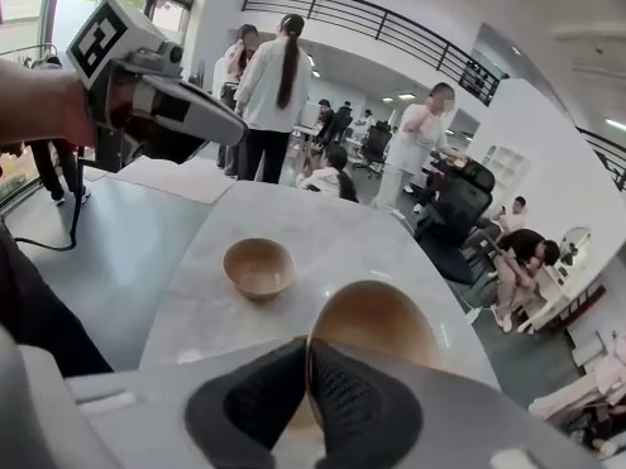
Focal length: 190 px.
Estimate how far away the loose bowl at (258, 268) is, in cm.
33.3
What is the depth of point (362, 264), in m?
0.458
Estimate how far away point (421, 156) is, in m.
1.479
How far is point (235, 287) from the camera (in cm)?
27.3
